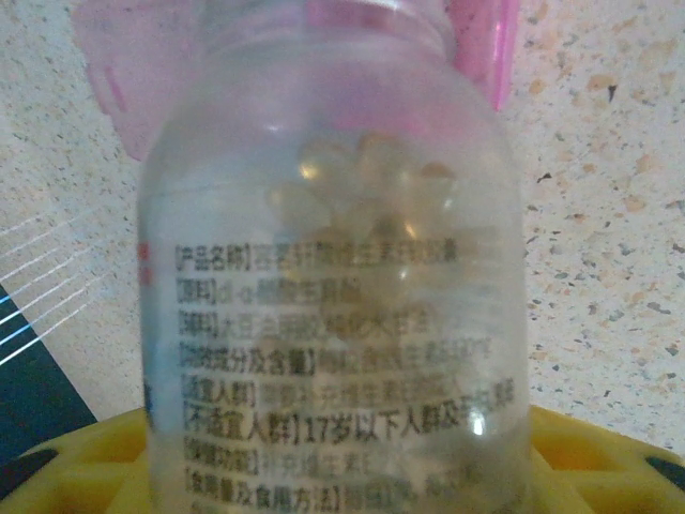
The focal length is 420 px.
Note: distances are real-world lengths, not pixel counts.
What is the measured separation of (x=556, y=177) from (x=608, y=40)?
2.9cm

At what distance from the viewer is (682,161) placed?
0.270 feet

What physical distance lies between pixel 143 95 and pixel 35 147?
0.100 metres

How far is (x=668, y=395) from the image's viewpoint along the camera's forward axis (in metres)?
0.112

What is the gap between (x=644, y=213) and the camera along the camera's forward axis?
91mm

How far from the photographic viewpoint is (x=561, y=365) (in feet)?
0.407

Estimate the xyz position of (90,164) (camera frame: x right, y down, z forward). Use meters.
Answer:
(-0.116, -0.042, 0.190)

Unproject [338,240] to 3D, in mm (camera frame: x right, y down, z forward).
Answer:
(0, -2, 50)

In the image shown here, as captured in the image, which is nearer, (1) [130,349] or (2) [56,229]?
(2) [56,229]

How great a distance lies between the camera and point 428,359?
5.0 cm

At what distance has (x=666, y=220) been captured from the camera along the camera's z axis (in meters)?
0.089

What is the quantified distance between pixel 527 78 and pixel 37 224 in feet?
0.940

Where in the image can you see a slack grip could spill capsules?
[363, 193]

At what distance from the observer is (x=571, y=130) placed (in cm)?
8.9

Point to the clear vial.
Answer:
[332,320]

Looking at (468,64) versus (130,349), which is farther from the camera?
(130,349)

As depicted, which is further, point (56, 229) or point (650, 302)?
point (56, 229)

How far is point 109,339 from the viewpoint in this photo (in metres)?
0.312

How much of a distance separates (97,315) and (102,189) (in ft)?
0.450
